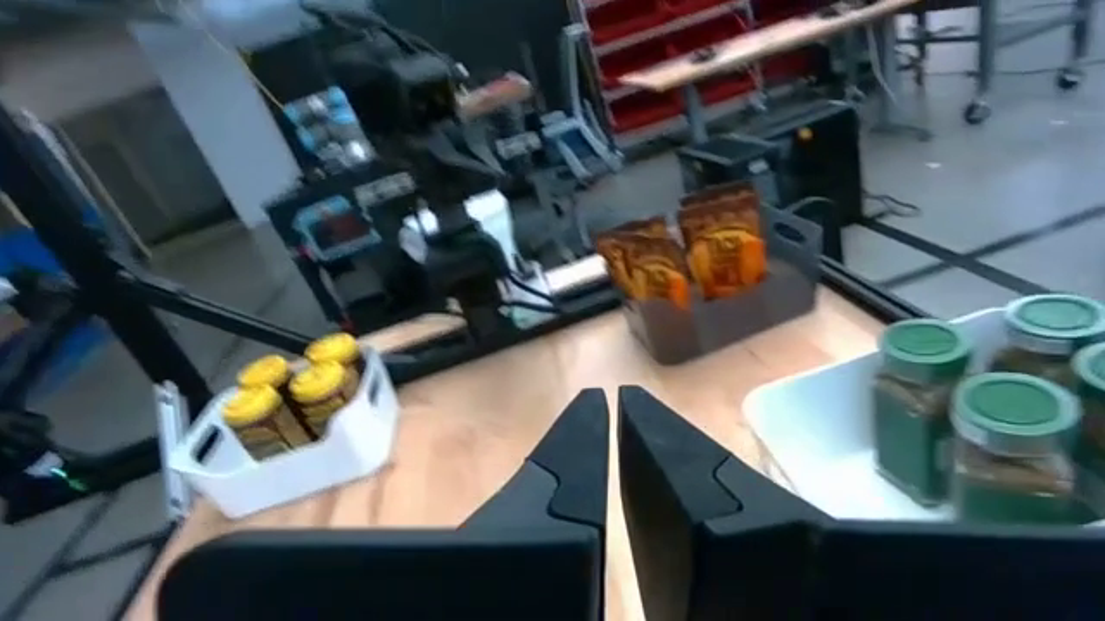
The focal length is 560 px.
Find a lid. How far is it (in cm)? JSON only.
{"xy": [1014, 413], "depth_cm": 25.2}
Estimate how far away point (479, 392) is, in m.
0.626
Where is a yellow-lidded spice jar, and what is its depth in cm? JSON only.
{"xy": [259, 416], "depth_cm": 51.1}
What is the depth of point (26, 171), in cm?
53.2
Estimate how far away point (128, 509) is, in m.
2.196
